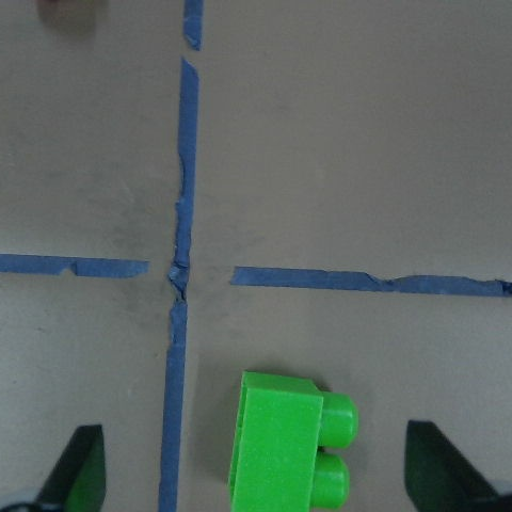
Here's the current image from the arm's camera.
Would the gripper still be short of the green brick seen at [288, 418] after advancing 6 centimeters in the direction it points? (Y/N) Y
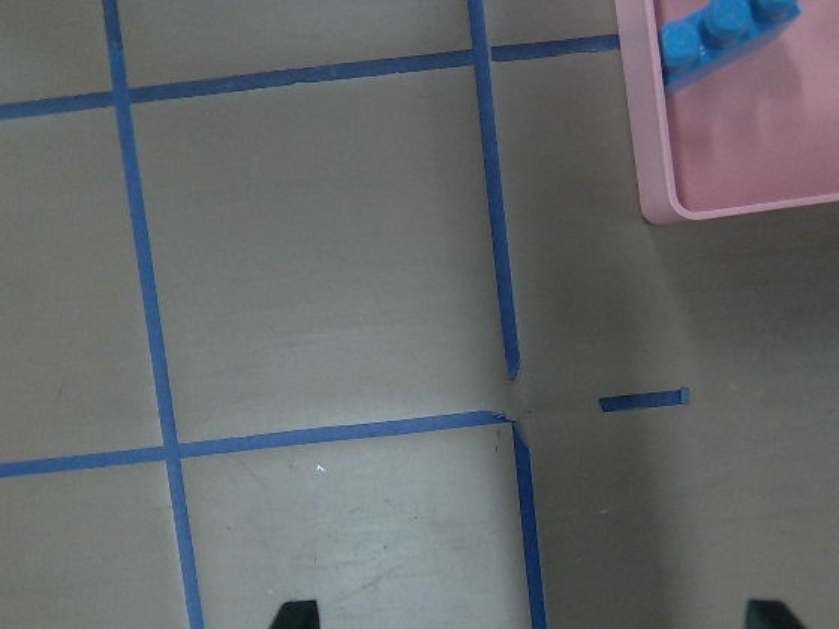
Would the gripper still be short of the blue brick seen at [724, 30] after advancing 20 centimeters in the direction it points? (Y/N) Y
